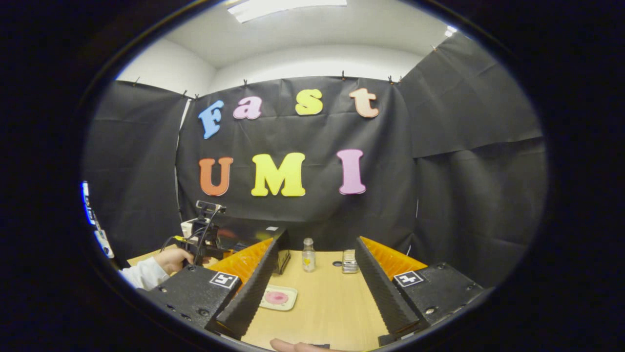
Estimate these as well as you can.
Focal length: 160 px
Q: Taking the bottle @ 308,255 as the closer one, how much farther is the spot at pixel 418,238 (mm)?
A: The extra depth of the spot at pixel 418,238 over the bottle @ 308,255 is 155 mm.
Q: What is the depth value of the spot at pixel 270,105 (mm)?
A: From where the picture was taken, the spot at pixel 270,105 is about 961 mm away.
Q: How far away from the viewer does the spot at pixel 384,135 sit (mm)?
A: The distance from the camera to the spot at pixel 384,135 is 891 mm.
Q: Okay, the spot at pixel 322,67 versus the spot at pixel 349,260: which one's closer to the camera?
A: From the camera's viewpoint, the closer of the spot at pixel 322,67 and the spot at pixel 349,260 is the spot at pixel 349,260.
Q: Is the spot at pixel 271,103 less than 2000 mm out from the lens? Write 1 for yes and 0 for no.
A: 1
Q: In this picture, how far from the camera is the spot at pixel 398,85 (mm)?
A: The spot at pixel 398,85 sits 881 mm from the camera.
Q: How far off is the spot at pixel 384,135 from the spot at pixel 349,260 (mm)?
A: The 3D distance between the spot at pixel 349,260 and the spot at pixel 384,135 comes to 835 mm.
